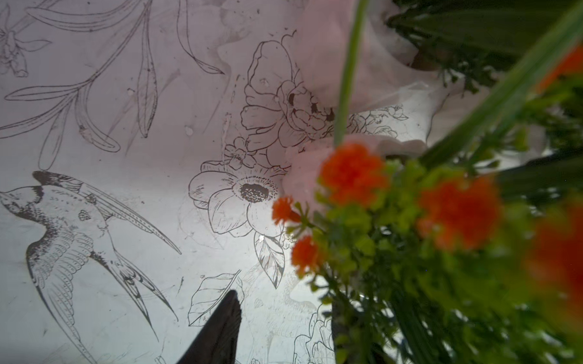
As far as I can tell, the spot at [68, 33] is 13.7 cm from the camera.
The range from the camera to the spot at [393, 348] is 6.8 cm.
The range from the camera to the spot at [73, 284] is 15.9 cm.
The spot at [258, 110] has a depth from the camera of 16.8 cm.
Relative to the camera, the spot at [72, 26] sits at a depth of 13.7 cm.
From the viewpoint of this photo, the spot at [280, 165] is 17.7 cm away.
Relative to the camera, the spot at [128, 91] sits at a depth of 14.9 cm.
